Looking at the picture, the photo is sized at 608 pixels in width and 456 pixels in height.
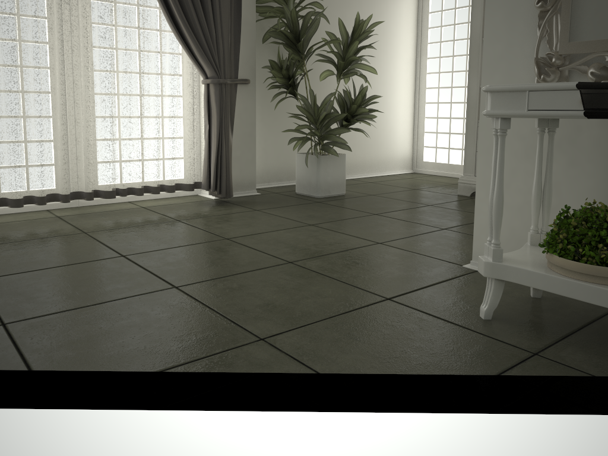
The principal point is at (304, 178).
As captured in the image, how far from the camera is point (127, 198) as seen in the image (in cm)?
408

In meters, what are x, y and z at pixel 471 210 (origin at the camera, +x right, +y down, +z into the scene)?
(1.24, 0.24, 3.87)

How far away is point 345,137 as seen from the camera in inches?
219

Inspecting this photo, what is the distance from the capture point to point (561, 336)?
169cm

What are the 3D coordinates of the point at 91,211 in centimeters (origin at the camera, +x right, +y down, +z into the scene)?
(-149, 23, 368)

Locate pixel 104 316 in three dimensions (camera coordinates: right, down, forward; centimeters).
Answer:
(-69, 48, 182)

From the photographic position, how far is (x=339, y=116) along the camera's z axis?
13.8 feet

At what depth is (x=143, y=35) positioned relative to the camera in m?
3.68

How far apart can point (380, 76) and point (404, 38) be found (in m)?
0.57

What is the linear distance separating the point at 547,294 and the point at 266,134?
10.7 ft

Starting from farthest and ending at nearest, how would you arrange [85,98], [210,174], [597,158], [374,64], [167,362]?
[374,64] > [210,174] > [85,98] > [597,158] > [167,362]

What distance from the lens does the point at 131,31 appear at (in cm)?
369

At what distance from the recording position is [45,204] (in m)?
3.39

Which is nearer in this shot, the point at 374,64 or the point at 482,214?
the point at 482,214

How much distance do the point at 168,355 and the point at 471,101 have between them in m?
3.66

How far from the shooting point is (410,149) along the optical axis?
20.5ft

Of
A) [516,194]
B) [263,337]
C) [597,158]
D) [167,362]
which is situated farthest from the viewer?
[516,194]

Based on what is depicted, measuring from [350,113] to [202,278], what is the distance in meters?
2.56

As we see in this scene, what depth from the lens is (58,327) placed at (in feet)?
5.65

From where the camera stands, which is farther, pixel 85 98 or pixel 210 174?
pixel 210 174

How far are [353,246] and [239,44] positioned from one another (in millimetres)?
2035

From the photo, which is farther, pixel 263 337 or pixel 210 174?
pixel 210 174

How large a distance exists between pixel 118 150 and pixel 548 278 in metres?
3.00
